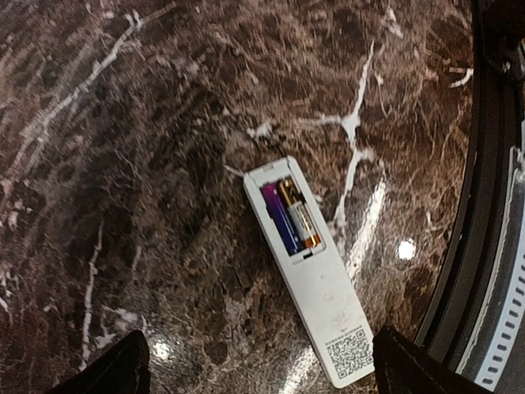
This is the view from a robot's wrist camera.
1. If x were measured rightward from the left edge, which of the QR label near (350,352) and the image centre would have the higher x, the centre or the object?
the object
2. Imagine arms parked at each side of the frame. Which arm, right or left, would need to stretch less to reach the QR label near (350,352)?
right
